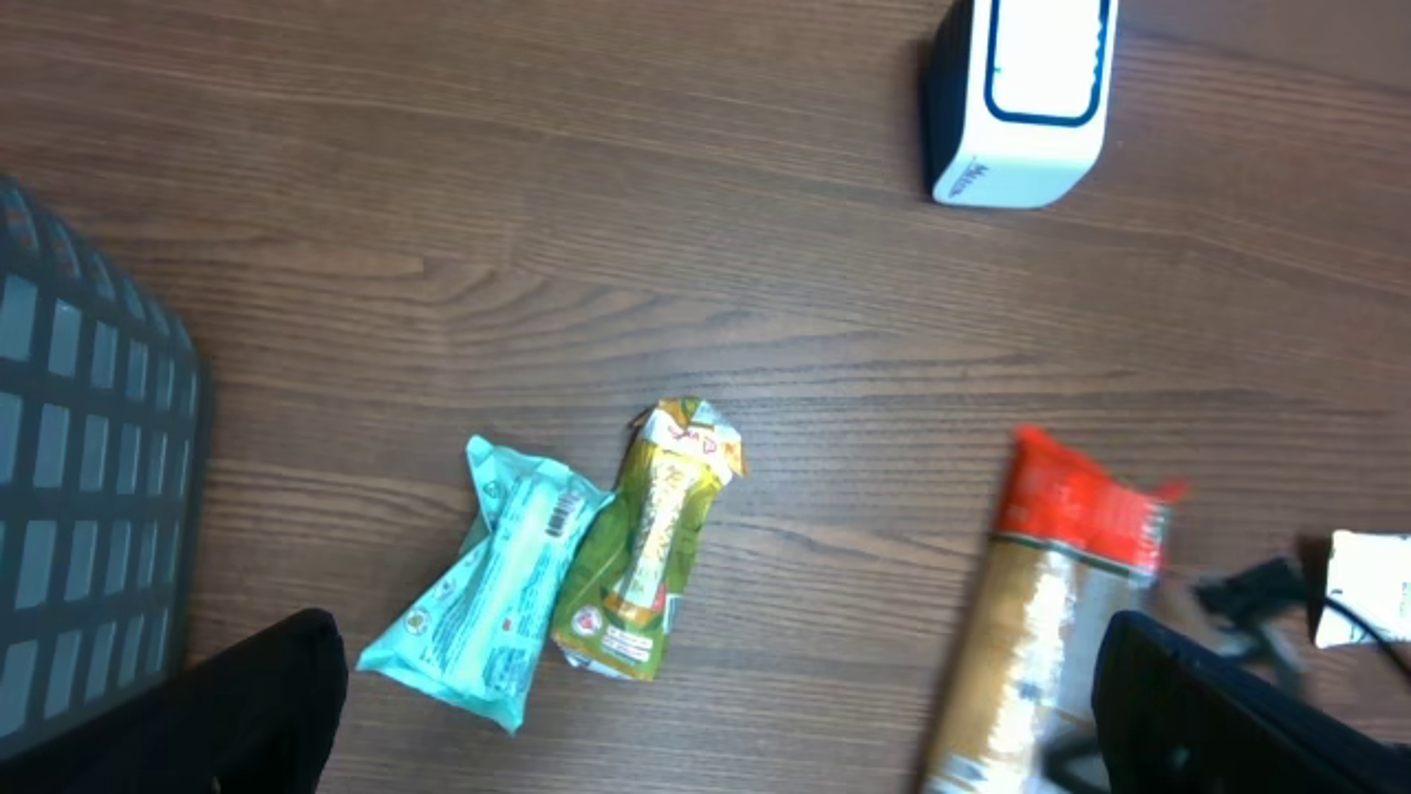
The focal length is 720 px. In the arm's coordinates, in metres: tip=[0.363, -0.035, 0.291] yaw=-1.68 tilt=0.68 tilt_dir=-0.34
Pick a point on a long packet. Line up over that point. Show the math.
Long packet: at (625, 585)
Spot straight below the gripper: (605, 574)
Offset right in the picture ≈ 0.010 m
Offset up in the picture ≈ -0.005 m
Picture right, in the arm's axes = (cos(yaw), sin(yaw)) = (cos(-1.68), sin(-1.68)) = (-0.109, -0.994)
Picture up, in the arm's axes = (-sin(yaw), cos(yaw)) = (0.994, -0.109)
Move = offset right * picture right + offset up * picture up = 0.010 * (-0.109, -0.994) + (-0.005) * (0.994, -0.109) = (-0.006, -0.009) m
Target = tip + move = (0.363, -0.035) + (-0.006, -0.009) = (0.357, -0.044) m
Distance to move = sqrt((-0.006)^2 + (-0.009)^2) = 0.011 m
Lined up before moving (within 0.02 m)? 0.011 < 0.02, so yes
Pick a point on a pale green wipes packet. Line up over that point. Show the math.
Pale green wipes packet: at (464, 647)
Spot straight below the gripper: (605, 574)
Offset right in the picture ≈ -0.065 m
Offset up in the picture ≈ -0.033 m
Picture right, in the arm's axes = (cos(yaw), sin(yaw)) = (cos(-1.68), sin(-1.68)) = (-0.109, -0.994)
Picture up, in the arm's axes = (-sin(yaw), cos(yaw)) = (0.994, -0.109)
Move = offset right * picture right + offset up * picture up = -0.065 * (-0.109, -0.994) + (-0.033) * (0.994, -0.109) = (-0.026, 0.068) m
Target = tip + move = (0.363, -0.035) + (-0.026, 0.068) = (0.337, 0.033) m
Distance to move = sqrt((-0.026)^2 + 0.068^2) = 0.073 m
Lined up before moving (within 0.02 m)? 0.073 >= 0.02, so no
